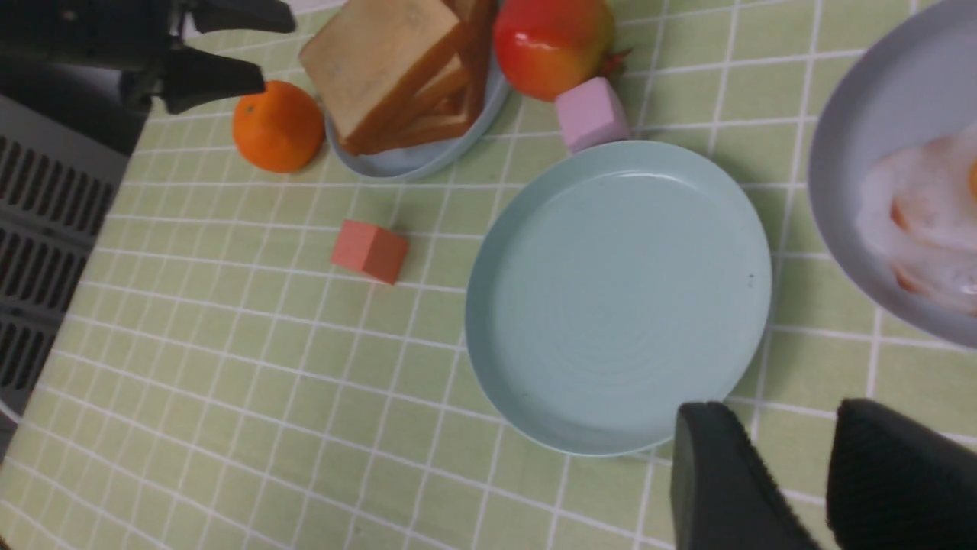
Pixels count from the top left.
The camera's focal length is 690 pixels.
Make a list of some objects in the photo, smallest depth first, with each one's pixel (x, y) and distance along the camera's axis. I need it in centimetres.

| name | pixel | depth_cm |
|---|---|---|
| fried egg | [917, 214] | 31.5 |
| gray plate | [917, 85] | 35.3 |
| light blue plate | [628, 283] | 40.6 |
| pink cube | [590, 114] | 42.0 |
| orange cube | [376, 252] | 49.3 |
| bread slice | [372, 58] | 49.9 |
| bread slice | [428, 128] | 51.7 |
| light blue plate | [420, 161] | 53.6 |
| orange fruit | [279, 129] | 57.5 |
| gray plastic crate | [59, 185] | 96.7 |

